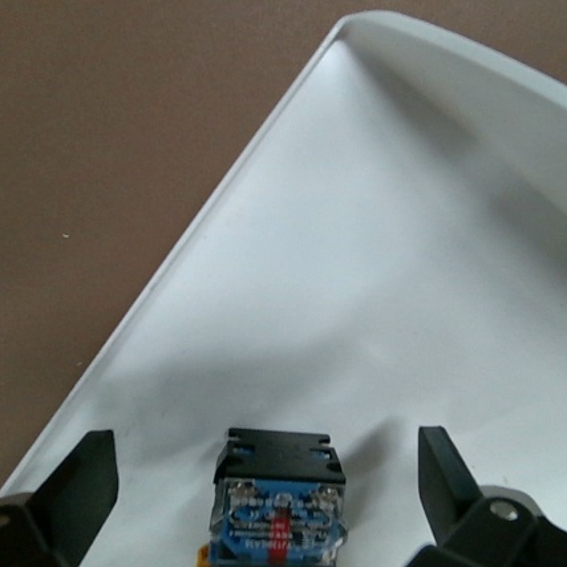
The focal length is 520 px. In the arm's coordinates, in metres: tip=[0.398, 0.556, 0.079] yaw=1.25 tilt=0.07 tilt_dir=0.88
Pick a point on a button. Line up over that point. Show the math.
Button: at (278, 494)
Spot straight below the gripper: (266, 437)
Offset right in the image ≈ 0.002 m
Offset up in the image ≈ -0.003 m
Image right, in the arm's axes = (cos(yaw), sin(yaw)) = (cos(1.25), sin(1.25)) = (0.315, 0.949)
Image up, in the arm's axes = (-sin(yaw), cos(yaw)) = (-0.949, 0.315)
Move = offset right · image right + offset up · image up = 0.002 · (0.315, 0.949) + (-0.003) · (-0.949, 0.315) = (0.003, 0.001) m
Target = tip + move = (0.398, 0.556) + (0.003, 0.001) = (0.401, 0.557) m
Distance to move = √(0.003² + 0.001²) = 0.003 m
Lined up already (within 0.02 m)? 0.003 < 0.02, so yes
